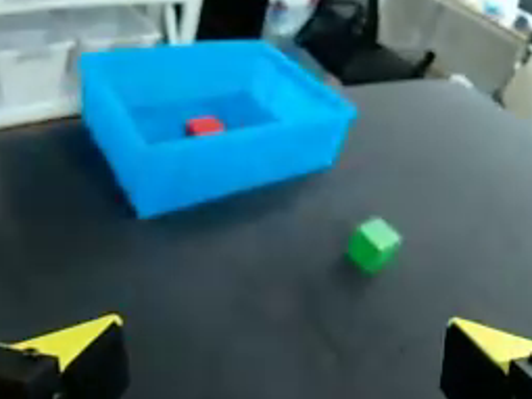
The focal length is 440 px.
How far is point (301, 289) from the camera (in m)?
0.322
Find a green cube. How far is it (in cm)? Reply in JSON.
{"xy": [374, 245], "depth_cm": 34.4}
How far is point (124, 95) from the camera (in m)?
0.431
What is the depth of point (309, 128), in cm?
39.4
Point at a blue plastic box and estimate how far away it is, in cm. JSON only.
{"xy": [303, 143], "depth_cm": 40.8}
